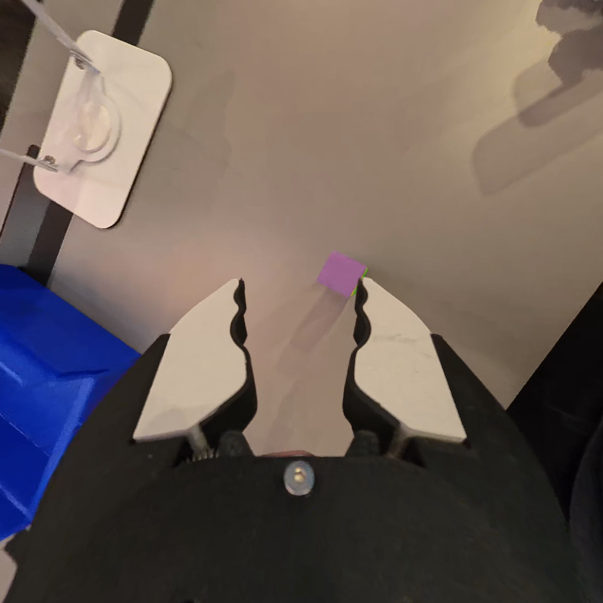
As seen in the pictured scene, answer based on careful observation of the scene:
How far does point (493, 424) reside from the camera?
0.203 ft

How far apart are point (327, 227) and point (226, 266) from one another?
129 mm

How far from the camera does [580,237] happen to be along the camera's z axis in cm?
22.4

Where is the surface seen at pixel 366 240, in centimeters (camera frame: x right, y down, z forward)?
(6.8, -6.4, 26.8)

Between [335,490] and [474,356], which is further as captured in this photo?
[474,356]

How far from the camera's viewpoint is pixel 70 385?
13.66 inches

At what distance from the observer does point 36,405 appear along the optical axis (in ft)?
1.16

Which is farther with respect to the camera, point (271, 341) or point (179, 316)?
point (179, 316)

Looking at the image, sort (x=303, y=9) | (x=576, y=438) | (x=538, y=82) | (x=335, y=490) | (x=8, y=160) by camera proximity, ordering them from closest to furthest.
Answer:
(x=335, y=490)
(x=538, y=82)
(x=576, y=438)
(x=303, y=9)
(x=8, y=160)

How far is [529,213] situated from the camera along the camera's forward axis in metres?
0.23

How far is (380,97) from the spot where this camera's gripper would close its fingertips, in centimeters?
24.3

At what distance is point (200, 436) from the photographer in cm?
6.2

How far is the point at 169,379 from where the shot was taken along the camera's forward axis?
7.3 cm

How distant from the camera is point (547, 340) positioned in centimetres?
23.3

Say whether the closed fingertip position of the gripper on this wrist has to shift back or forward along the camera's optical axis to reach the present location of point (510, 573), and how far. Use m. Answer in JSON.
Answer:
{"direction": "back", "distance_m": 0.104}

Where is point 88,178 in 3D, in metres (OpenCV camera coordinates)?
(-0.288, -0.167, 0.343)

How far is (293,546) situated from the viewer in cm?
4.1

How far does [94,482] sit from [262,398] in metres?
0.26

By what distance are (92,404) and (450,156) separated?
0.45m

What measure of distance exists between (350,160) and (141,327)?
1.083ft

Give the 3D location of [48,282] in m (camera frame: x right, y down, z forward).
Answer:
(-0.374, -0.028, 0.373)

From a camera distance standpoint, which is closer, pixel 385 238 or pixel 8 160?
pixel 385 238

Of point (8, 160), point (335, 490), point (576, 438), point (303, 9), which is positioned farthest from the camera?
point (8, 160)

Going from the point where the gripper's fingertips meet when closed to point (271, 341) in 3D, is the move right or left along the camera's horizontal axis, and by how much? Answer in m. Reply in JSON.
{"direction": "left", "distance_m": 0.035}

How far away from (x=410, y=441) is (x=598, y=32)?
1.244 feet

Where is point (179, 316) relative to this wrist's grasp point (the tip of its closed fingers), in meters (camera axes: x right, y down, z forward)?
(-0.157, 0.030, 0.181)

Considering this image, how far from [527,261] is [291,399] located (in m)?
0.27
